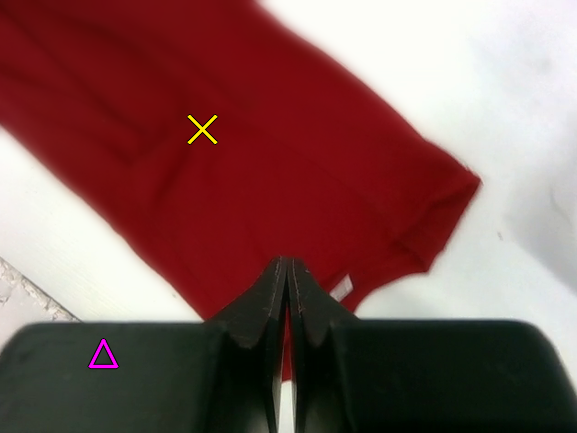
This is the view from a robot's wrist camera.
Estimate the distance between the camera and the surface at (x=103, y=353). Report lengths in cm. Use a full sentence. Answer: The depth of the surface at (x=103, y=353) is 3.2 cm.
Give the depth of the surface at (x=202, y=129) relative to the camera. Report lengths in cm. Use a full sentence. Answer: The distance between the lens and the surface at (x=202, y=129) is 31.9 cm.
